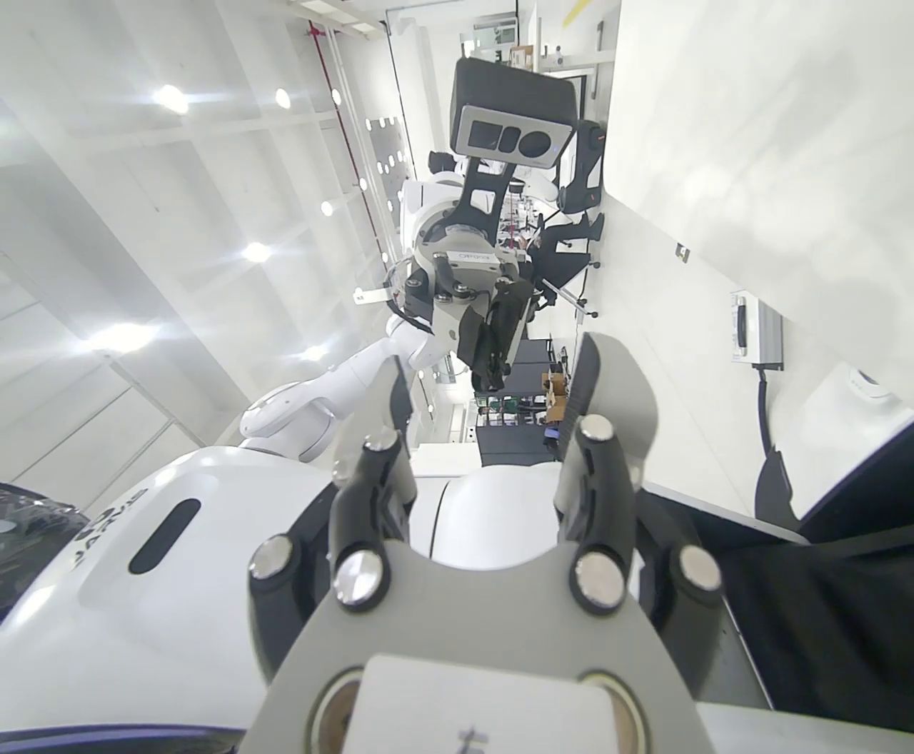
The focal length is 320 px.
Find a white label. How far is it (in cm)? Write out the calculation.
Location: (410, 705)
Endpoints: (355, 704), (610, 704)
Size in pixels = 610 - 355 = 255 px
Real size ≈ 3.7 cm
Depth = focal length * real size / size in pixels = 320 * 3.7 / 255 = 4.6 cm
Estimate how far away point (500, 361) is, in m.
0.16
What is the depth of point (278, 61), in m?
5.25
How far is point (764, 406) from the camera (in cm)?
103.6
